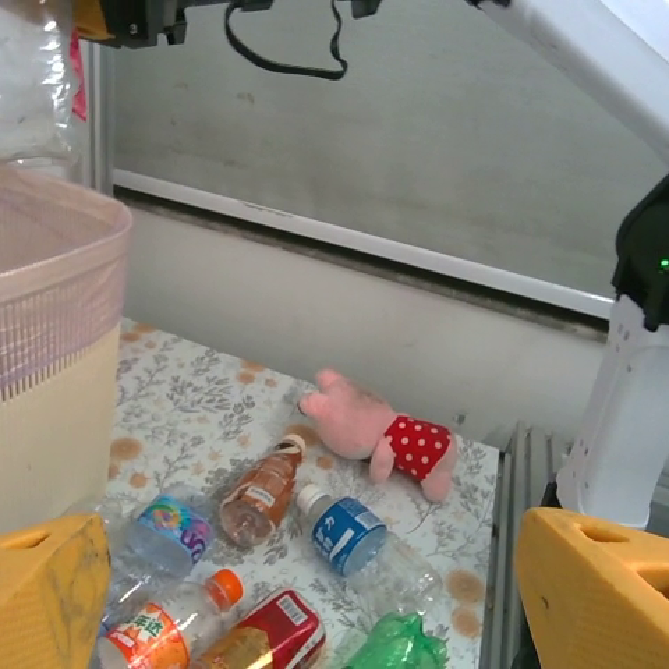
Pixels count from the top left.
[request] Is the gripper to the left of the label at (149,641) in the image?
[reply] nope
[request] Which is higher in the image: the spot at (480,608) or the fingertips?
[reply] the fingertips
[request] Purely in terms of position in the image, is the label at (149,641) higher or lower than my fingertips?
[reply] lower
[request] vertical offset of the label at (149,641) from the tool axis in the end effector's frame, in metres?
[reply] down by 0.300
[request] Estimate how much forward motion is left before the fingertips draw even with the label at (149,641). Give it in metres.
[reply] 0.191
